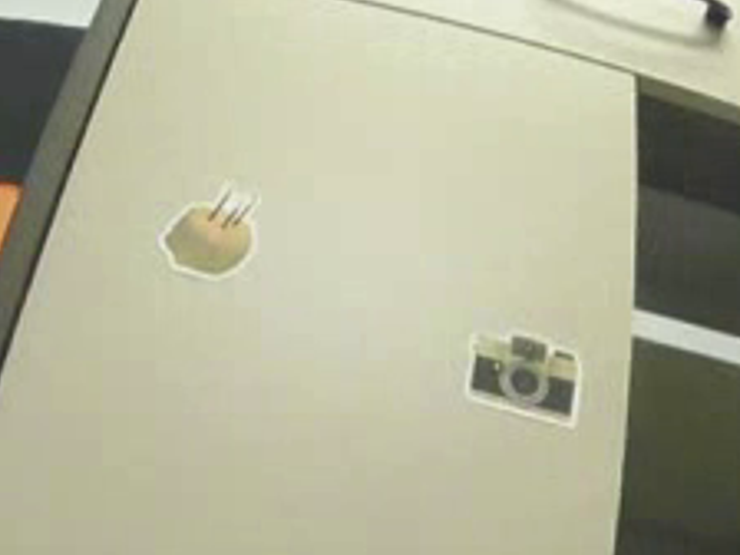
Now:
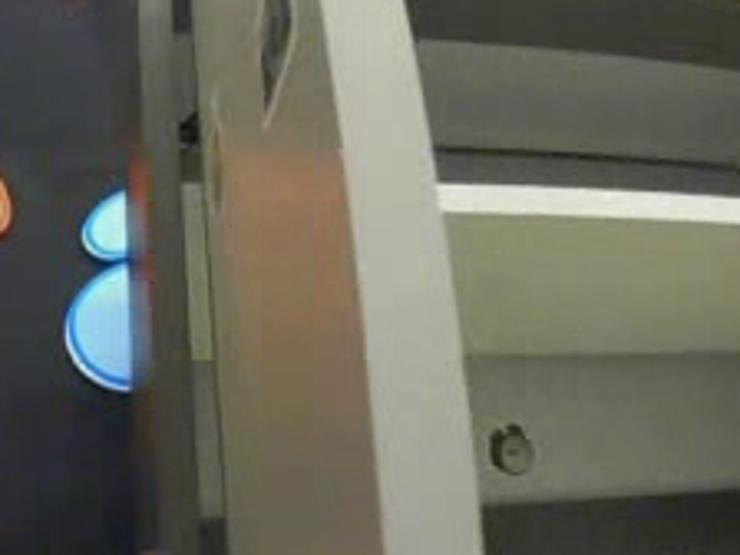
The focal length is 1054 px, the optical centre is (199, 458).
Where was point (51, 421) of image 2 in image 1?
out of view
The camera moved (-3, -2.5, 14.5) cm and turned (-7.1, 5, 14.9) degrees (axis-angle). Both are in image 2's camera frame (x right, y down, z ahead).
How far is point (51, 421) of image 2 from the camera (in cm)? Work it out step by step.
Match in image 1: out of view, so can't triangulate
Estimated depth ≈ 63.2 cm
